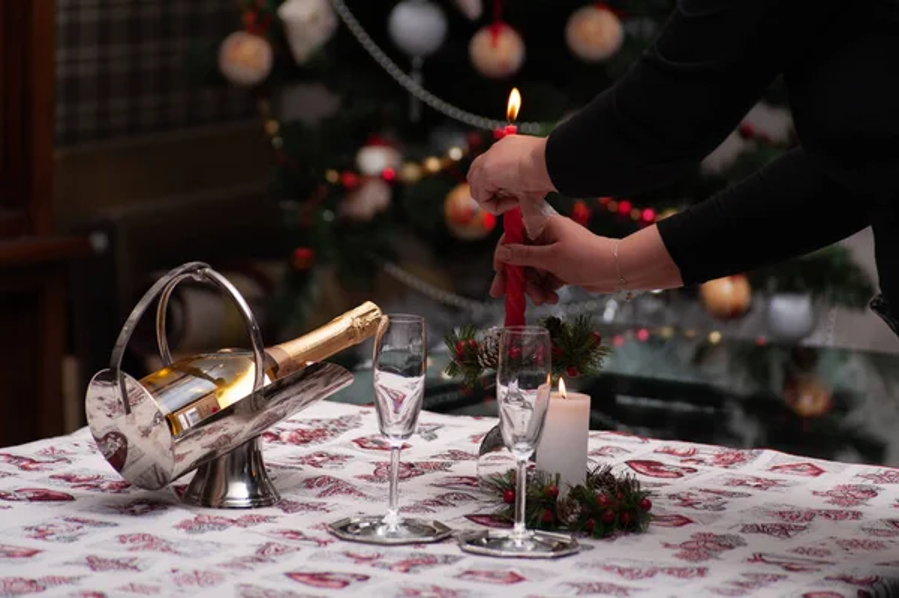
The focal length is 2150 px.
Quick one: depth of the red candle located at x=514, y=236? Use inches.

88.2 in

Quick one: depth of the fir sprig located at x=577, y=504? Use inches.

80.5 in

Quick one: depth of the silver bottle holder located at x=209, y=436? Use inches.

81.2 in

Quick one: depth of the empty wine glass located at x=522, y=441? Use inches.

75.9 in

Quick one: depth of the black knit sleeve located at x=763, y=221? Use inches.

89.2 in

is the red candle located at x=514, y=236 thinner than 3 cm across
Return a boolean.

True

